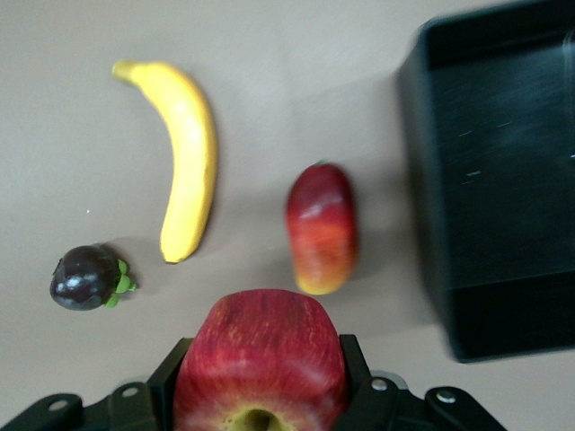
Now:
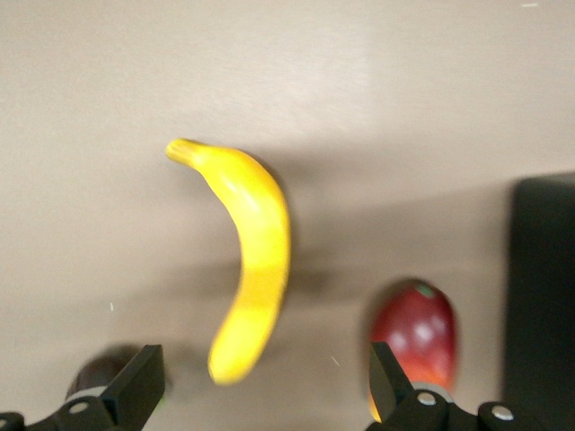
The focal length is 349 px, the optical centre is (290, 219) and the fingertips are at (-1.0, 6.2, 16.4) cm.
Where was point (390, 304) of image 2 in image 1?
[298, 183]
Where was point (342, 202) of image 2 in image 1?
[257, 103]
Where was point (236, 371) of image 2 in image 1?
[182, 249]
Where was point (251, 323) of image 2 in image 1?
[186, 207]
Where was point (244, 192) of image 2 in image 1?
[172, 97]
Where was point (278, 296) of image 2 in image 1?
[204, 182]
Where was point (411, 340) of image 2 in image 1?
[313, 205]
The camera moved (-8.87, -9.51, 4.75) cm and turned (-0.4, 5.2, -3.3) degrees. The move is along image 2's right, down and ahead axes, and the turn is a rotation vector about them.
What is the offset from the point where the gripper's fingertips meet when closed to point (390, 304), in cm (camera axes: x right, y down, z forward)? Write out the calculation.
Same point in image 1: (298, 183)
Lens distortion: small
Corrected for the turn = (298, 183) rotated by (0.4, -5.2, 3.3) degrees = (268, 180)
Shift in y = 180 - 304 = -124 px
Pixels from centre = 180 - 219 = -39 px
Depth = (focal length × move down - pixels from centre × move ahead) / shift = (349 × (-9.51) - (-39) × 4.75) / (-124) = (-3318.99 - (-185.25)) / (-124) = -3133.74 / (-124) = 25.3 cm
Right of the camera = (x - centre x) × depth / focal length = (390 - 290) × 25.3 / 349 = 7.2 cm
Down from the camera = (y - centre y) × depth / focal length = (304 - 219) × 25.3 / 349 = 6.2 cm
From the fingertips = (right, down, depth) - fingertips = (7.2, 6.2, 25.3) - (-1.0, 6.2, 16.4) = (8.2, 0.0, 8.9) cm
Would the fingertips close on that exact spot? no
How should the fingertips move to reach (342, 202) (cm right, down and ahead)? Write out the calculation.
Same point in image 1: (257, 103)
Lens distortion: small
Corrected for the turn = (257, 103) rotated by (0.4, -5.2, 3.3) degrees = (232, 96)
Shift in x = 232 - 342 = -110 px
Pixels from centre = 232 - 290 = -58 px
Depth = (focal length × move right - pixels from centre × move ahead) / shift = (349 × (-8.87) - (-58) × 4.75) / (-110) = (-3095.63 - (-275.5)) / (-110) = -2820.13 / (-110) = 25.6 cm
Right of the camera = (x - centre x) × depth / focal length = (342 - 290) × 25.6 / 349 = 3.8 cm
Down from the camera = (y - centre y) × depth / focal length = (202 - 219) × 25.6 / 349 = -1.2 cm
From the fingertips = (right, down, depth) - fingertips = (3.8, -1.2, 25.6) - (-1.0, 6.2, 16.4) = (4.8, -7.4, 9.2) cm
Would the fingertips close on that exact spot? no
